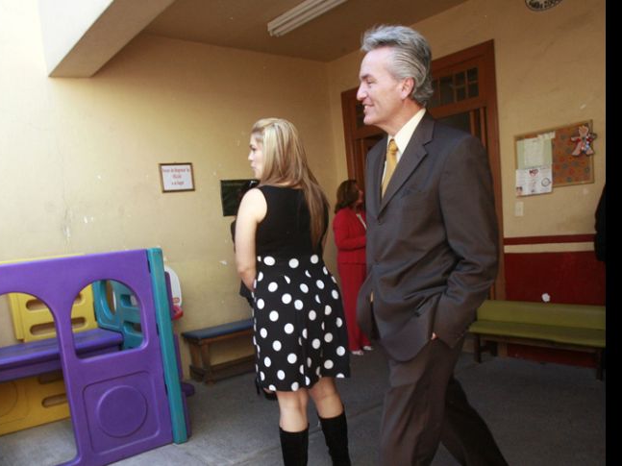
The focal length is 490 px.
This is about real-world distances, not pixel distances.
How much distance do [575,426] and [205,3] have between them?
3933 mm

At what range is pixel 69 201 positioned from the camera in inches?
154

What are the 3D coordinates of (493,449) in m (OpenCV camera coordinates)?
(0.70, 0.83, 1.89)

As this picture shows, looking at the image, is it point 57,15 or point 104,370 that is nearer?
point 104,370

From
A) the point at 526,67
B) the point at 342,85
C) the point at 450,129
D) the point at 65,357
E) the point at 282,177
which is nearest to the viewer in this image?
the point at 450,129

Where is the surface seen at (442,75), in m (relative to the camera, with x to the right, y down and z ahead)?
(1.25, -1.50, 4.68)

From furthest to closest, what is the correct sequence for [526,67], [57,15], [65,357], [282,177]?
[526,67]
[57,15]
[65,357]
[282,177]

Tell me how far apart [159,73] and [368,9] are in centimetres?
197

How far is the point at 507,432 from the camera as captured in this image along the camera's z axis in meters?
2.86

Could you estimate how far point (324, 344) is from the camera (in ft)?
7.33

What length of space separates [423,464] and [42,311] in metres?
3.16

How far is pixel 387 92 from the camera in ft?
5.37

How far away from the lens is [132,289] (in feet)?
9.51

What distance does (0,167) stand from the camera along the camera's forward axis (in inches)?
141

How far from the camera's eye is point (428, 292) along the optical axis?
157 centimetres

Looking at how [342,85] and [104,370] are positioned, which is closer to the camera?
[104,370]

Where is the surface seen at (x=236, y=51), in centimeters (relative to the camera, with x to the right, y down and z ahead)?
(-75, -185, 492)

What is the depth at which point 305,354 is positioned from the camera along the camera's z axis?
212cm

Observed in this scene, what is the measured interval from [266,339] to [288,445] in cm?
47

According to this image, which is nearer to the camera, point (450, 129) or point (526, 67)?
point (450, 129)

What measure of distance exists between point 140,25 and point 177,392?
234 centimetres

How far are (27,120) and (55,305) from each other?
184 centimetres

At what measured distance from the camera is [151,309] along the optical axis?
2.98 meters
